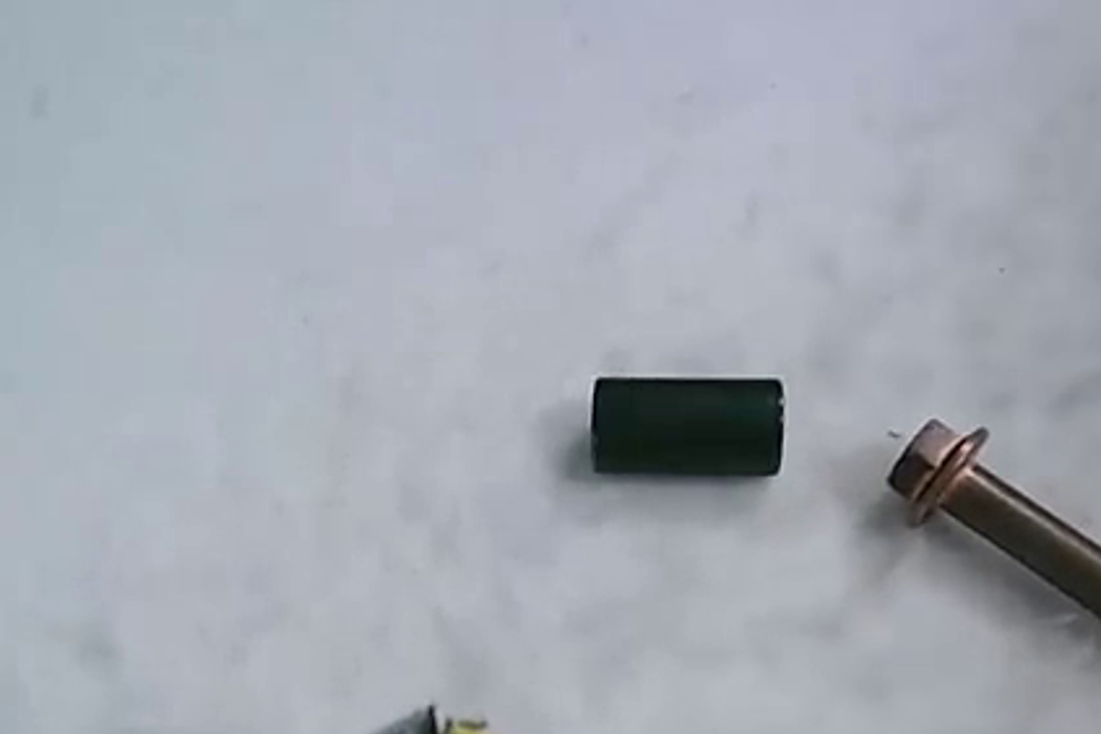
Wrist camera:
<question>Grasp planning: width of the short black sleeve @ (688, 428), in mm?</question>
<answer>approximately 16mm</answer>
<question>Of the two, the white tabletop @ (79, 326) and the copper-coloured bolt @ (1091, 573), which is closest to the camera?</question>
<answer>the copper-coloured bolt</answer>
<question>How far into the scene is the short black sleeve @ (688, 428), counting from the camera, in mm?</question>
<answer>approximately 199mm</answer>
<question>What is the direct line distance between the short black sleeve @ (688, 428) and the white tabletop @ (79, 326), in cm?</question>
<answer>approximately 12.2cm</answer>
